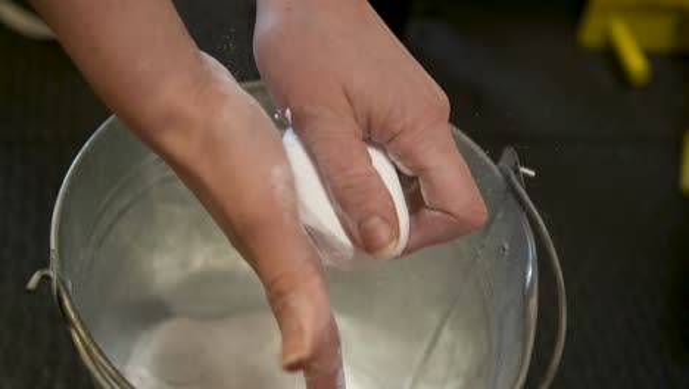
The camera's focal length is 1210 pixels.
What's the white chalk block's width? 1.9 inches.
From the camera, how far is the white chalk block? 20.2 inches.
